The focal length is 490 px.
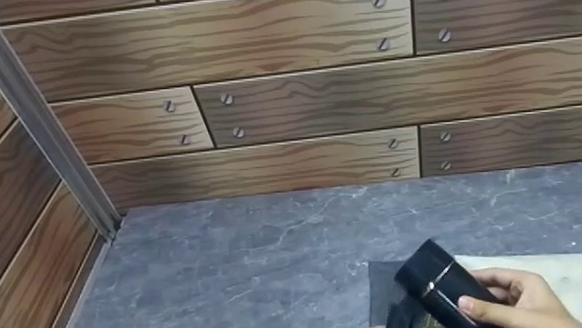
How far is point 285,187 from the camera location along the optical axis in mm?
941

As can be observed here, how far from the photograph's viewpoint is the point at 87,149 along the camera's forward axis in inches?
36.73

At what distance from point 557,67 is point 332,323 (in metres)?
0.536

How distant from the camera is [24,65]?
2.707ft

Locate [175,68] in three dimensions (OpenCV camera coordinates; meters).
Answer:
(-0.172, -0.145, 0.820)

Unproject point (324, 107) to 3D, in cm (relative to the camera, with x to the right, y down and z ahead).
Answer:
(5.9, -9.3, 83.3)

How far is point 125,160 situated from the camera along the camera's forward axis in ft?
3.091

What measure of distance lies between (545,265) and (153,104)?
64.9 cm

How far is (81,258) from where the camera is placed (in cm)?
93.4

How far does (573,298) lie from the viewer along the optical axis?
0.570 m

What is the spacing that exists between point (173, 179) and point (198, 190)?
1.84 inches

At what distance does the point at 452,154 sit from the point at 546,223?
0.211 m

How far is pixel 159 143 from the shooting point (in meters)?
0.901

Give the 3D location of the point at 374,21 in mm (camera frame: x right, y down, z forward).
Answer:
(125, -209, 736)

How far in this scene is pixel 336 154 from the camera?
2.934ft

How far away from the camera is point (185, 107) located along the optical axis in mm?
853
